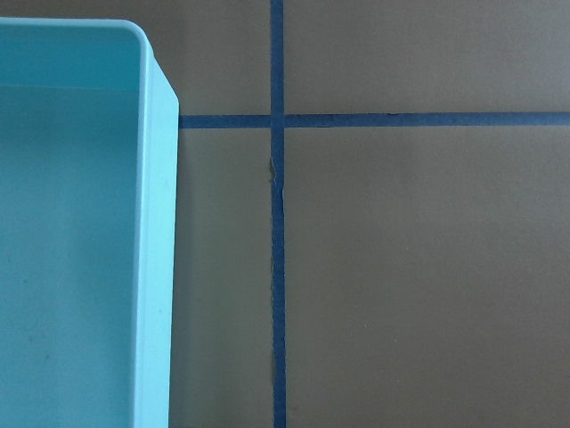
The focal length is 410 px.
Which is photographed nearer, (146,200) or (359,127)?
(146,200)

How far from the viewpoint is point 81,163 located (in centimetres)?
32.2

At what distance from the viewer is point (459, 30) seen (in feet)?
1.065

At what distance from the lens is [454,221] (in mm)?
327

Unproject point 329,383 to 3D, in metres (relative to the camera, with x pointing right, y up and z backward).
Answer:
(0.035, -0.136, -0.328)

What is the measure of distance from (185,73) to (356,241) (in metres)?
0.188

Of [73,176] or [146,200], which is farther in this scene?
[73,176]

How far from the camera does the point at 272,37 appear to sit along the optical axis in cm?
32.4

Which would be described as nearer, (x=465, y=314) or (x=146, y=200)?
(x=146, y=200)

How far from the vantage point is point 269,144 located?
0.325 metres

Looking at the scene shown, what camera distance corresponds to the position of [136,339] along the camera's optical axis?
22.9 centimetres

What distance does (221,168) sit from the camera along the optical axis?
1.065 ft

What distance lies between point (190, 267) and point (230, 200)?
6.2 cm

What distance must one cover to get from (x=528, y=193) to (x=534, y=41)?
121 mm

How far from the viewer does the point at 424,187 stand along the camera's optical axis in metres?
0.326

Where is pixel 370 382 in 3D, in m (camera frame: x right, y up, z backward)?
(0.067, -0.135, -0.328)

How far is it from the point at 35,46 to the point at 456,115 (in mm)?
299

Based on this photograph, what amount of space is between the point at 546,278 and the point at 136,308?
1.008ft

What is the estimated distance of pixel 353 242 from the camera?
32.7 centimetres

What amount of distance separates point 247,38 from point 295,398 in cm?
28.6

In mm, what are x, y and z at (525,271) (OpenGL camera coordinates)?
(191, -47, -328)
